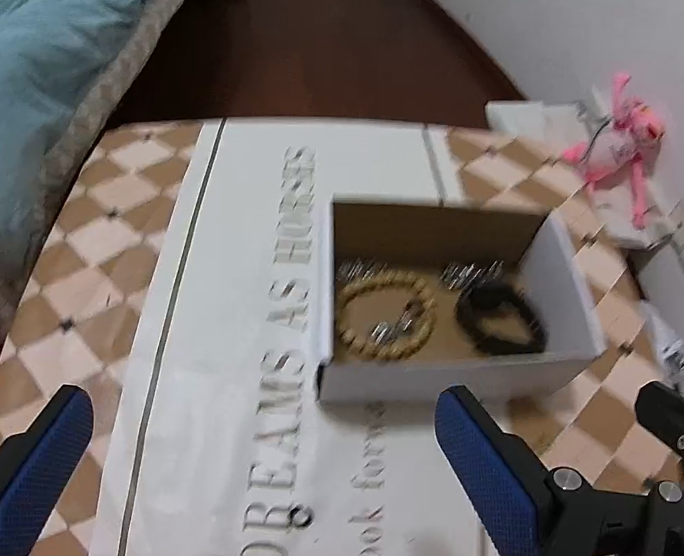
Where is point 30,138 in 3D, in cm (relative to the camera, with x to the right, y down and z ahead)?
(-27.2, -12.7, 28.9)

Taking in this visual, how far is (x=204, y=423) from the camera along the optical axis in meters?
0.23

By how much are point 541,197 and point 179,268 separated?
0.33m

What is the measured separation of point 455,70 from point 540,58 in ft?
1.41

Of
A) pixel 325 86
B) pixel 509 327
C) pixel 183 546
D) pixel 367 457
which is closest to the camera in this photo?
pixel 183 546

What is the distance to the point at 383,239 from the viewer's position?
287 mm

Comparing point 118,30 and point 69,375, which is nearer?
point 69,375

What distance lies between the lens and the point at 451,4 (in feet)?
4.93

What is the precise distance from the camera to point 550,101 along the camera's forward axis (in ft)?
3.37

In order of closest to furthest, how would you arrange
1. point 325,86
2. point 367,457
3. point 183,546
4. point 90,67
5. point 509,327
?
point 183,546 < point 367,457 < point 509,327 < point 90,67 < point 325,86

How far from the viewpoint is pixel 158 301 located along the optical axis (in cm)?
27.3

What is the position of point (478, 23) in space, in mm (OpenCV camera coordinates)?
(557, -931, 1336)

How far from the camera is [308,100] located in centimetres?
118.3

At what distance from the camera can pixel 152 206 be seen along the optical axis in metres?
0.32

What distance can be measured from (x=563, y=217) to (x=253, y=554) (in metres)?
0.37

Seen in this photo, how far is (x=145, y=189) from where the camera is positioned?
1.096ft

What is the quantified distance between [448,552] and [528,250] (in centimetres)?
21.1

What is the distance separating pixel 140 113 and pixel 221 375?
1.14 m

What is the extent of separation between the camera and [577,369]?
22.0cm

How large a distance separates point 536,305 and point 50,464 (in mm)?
296

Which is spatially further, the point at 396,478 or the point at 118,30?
the point at 118,30

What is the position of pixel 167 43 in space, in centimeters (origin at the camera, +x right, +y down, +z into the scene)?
(-64.8, -92.9, 138.5)

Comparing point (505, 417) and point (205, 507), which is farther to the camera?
point (505, 417)
